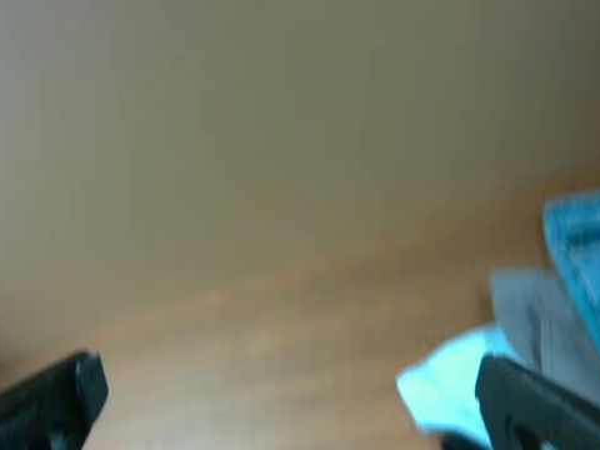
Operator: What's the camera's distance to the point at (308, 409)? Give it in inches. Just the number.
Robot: 18.1
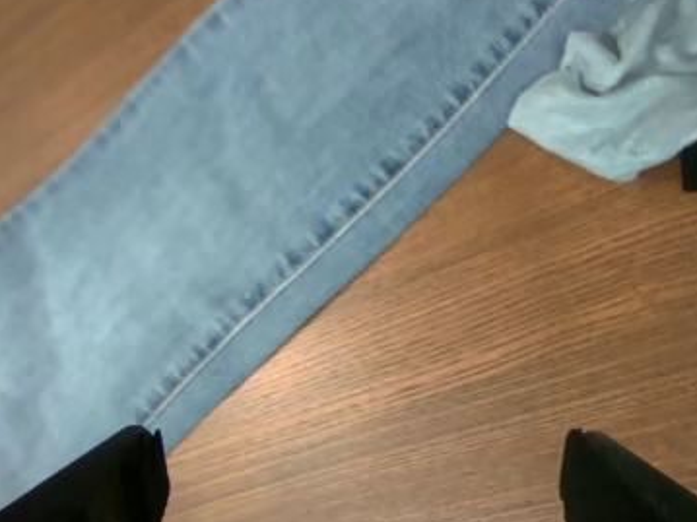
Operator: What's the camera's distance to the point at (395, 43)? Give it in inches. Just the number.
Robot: 11.5
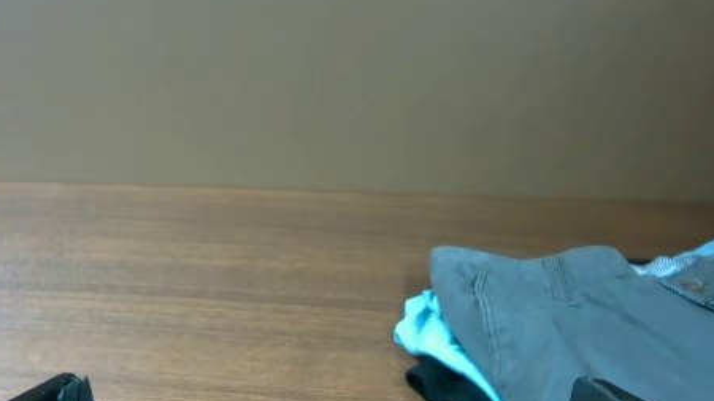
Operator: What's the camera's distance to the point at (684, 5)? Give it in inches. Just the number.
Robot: 21.0
